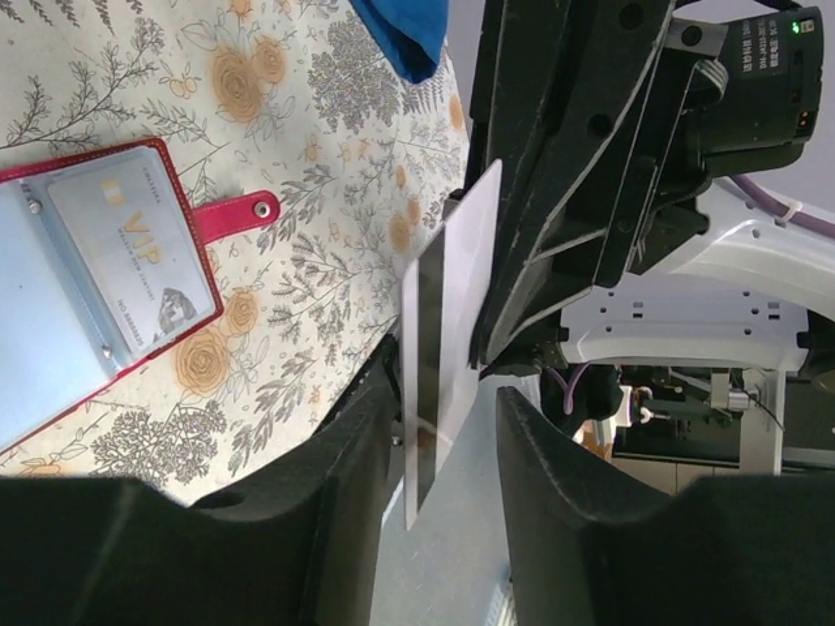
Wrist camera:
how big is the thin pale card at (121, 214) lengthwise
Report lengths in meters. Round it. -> I make the thin pale card at (121, 214) about 0.09m.
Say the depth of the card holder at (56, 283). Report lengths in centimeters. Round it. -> 24cm from the camera.
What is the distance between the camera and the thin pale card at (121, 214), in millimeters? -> I'd estimate 268mm.
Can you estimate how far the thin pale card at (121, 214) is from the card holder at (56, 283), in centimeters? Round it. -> About 5cm apart.
